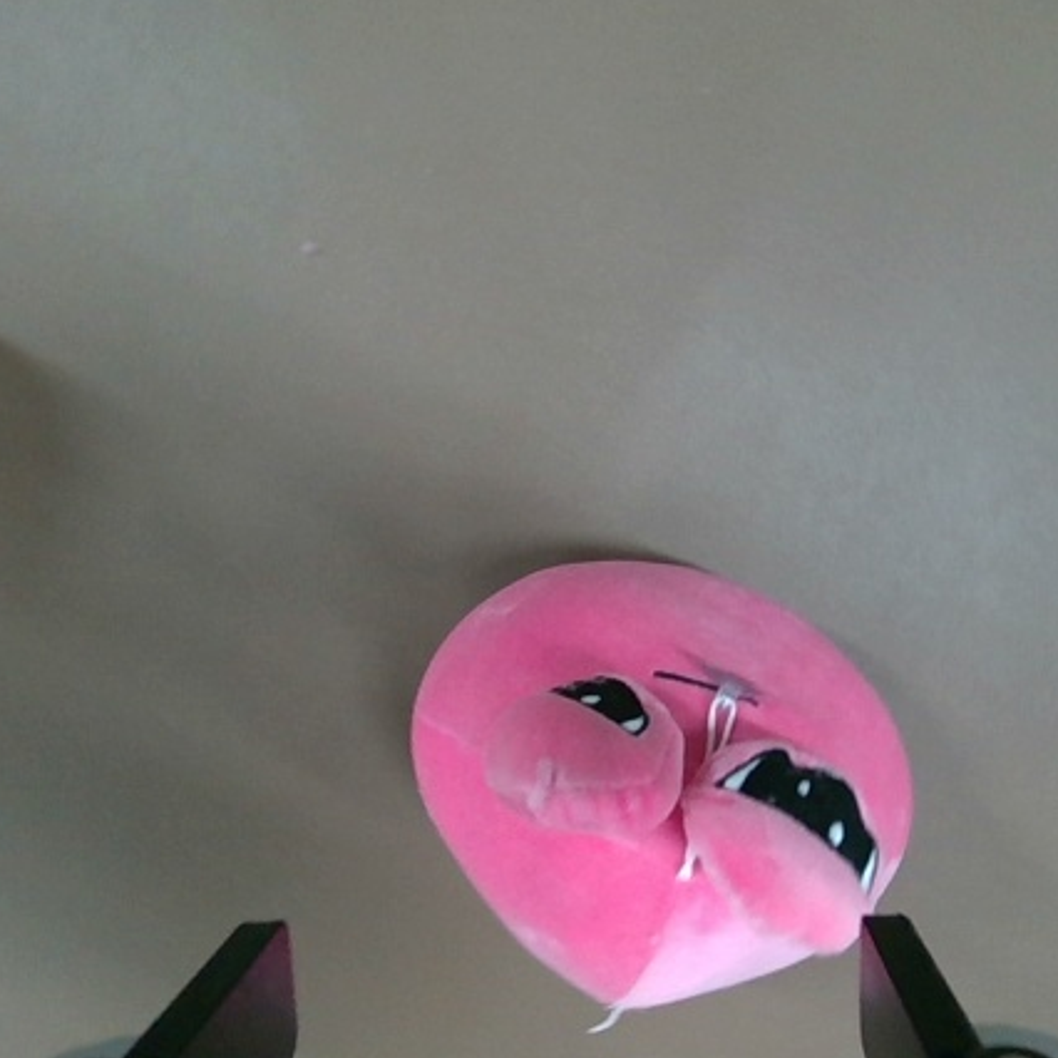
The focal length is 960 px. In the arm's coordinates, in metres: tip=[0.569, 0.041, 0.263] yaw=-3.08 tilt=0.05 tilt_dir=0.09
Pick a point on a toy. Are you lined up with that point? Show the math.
Toy: pixel (661, 778)
Where the gripper would land: (609, 803)
Error right in the picture ~ 0.012 m
Error up in the picture ~ 0.001 m
Picture right, in the arm's axes = (cos(yaw), sin(yaw)) = (cos(-3.08), sin(-3.08)) = (-0.998, -0.062)
Picture up, in the arm's axes = (-sin(yaw), cos(yaw)) = (0.062, -0.998)
Move = error right * picture right + error up * picture up = 0.012 * (-0.998, -0.062) + 0.001 * (0.062, -0.998) = (-0.012, -0.002) m
Goal = tip + move = (0.569, 0.041) + (-0.012, -0.002) = (0.557, 0.039) m
Distance to move = sqrt((-0.012)**2 + (-0.002)**2) = 0.012 m
Lined up (within 0.02 m)? 0.012 < 0.02, so yes
